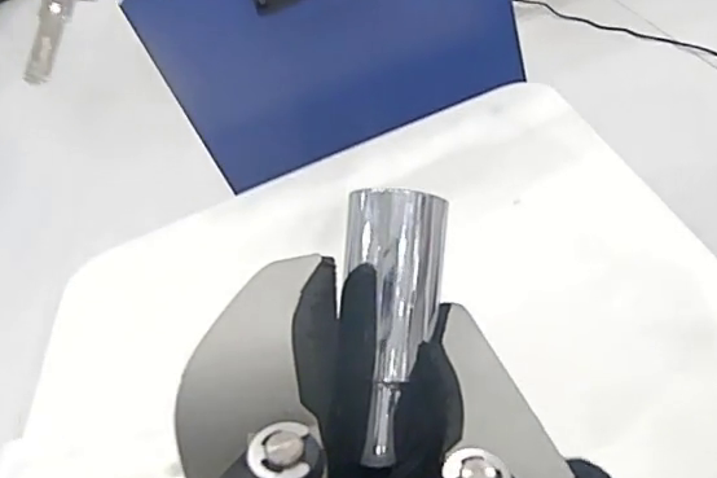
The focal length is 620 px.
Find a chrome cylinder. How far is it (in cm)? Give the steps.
Pixel: (397, 264)
Edge pixels: (376, 465), (399, 188)
Size in pixels = sqrt((399 - 376)**2 + (465 - 188)**2) = 278 px
Actual size ~ 4.9 cm
Depth = focal length * actual size / size in pixels = 620 * 4.9 / 278 = 10.9 cm
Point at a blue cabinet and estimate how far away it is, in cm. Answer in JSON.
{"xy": [331, 3], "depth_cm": 67.4}
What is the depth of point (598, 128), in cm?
161.1
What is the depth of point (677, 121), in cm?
153.7
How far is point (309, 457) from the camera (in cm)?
8.6
